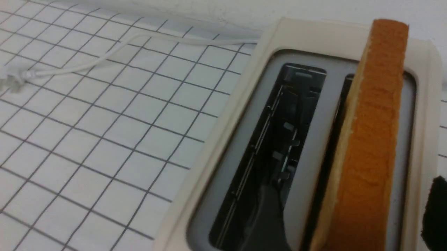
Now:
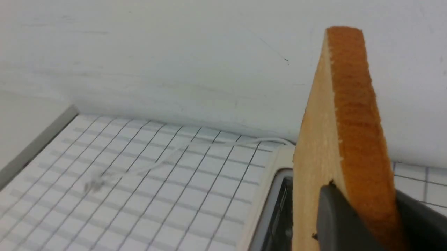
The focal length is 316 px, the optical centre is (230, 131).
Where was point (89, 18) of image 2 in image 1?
out of view
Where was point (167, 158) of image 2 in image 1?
[117, 55]
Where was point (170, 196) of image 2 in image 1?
[116, 104]
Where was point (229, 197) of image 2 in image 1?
[196, 110]
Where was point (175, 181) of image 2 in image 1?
[124, 85]
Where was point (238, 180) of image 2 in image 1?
[209, 88]
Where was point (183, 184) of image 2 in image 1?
[134, 90]
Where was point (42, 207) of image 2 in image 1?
out of view
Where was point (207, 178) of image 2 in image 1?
[168, 84]
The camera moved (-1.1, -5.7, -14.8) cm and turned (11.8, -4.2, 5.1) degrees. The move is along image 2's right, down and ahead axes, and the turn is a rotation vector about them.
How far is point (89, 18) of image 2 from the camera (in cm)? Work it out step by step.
Match in image 1: out of view, so can't triangulate
Depth ≈ 59.3 cm
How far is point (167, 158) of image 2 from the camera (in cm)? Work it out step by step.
Match in image 1: (117, 55)
Lens distortion: small
Without the rotation = (117, 55) rotated by (-11.8, 4.2, -5.1) degrees = (142, 131)
Disparity in y = 131 - 158 = -27 px
Pixels from centre = 131 - 131 = 0 px
Depth = (focal length * move down - pixels from centre * move ahead) / disparity = (316 * (-5.7) - 0 * (-14.8)) / (-27) = (-1801.2 - 0) / (-27) = -1801.2 / (-27) = 66.7 cm
